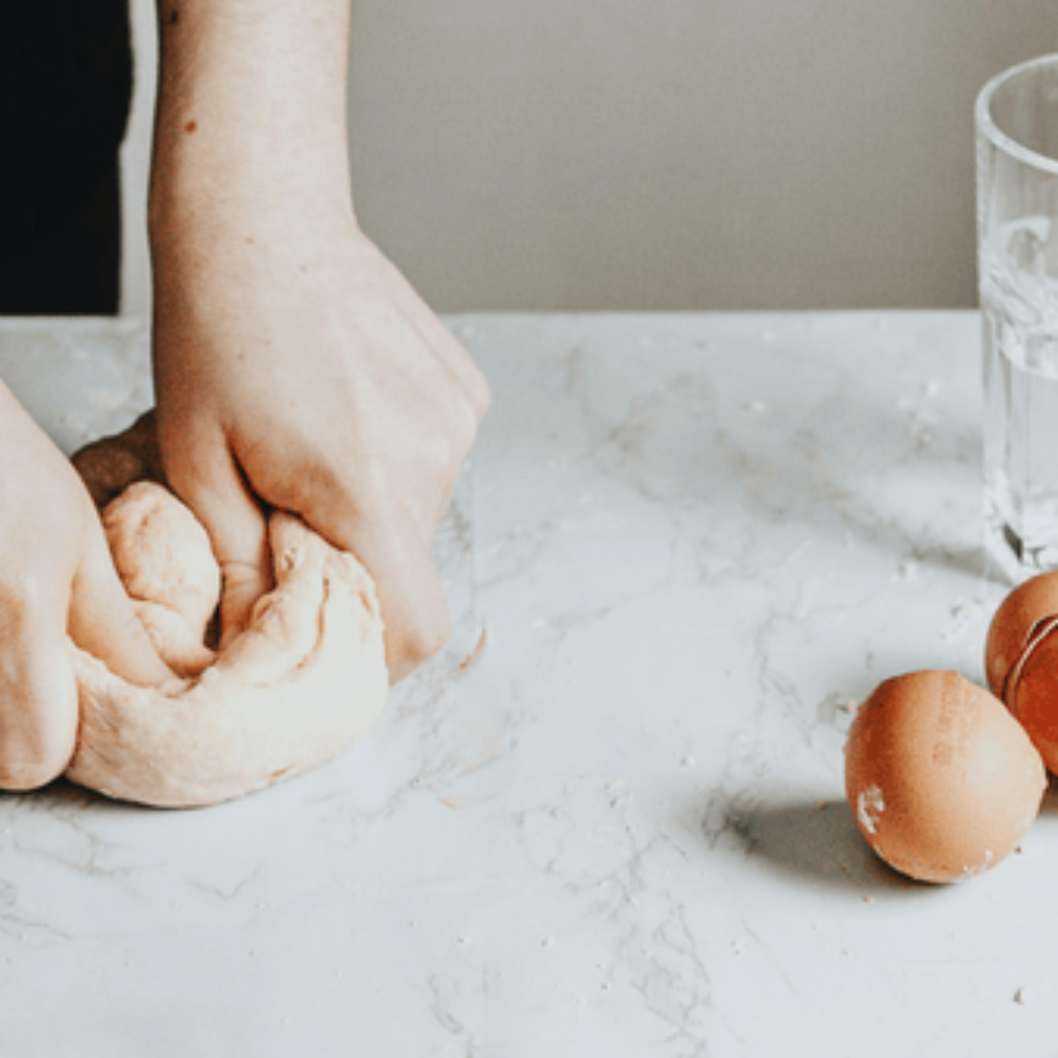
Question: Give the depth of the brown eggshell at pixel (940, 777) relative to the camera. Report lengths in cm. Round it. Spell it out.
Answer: Sixty-three centimetres

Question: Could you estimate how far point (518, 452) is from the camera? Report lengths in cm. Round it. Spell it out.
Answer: Seventy-eight centimetres

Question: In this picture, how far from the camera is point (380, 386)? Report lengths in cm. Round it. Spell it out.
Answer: Seventy-two centimetres

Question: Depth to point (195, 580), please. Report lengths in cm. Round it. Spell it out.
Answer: Seventy centimetres

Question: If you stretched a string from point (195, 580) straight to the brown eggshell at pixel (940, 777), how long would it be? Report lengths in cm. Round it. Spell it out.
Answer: Eighteen centimetres

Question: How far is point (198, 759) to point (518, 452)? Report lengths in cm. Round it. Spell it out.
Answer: Sixteen centimetres

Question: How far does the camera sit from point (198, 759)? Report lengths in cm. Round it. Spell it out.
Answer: Sixty-six centimetres

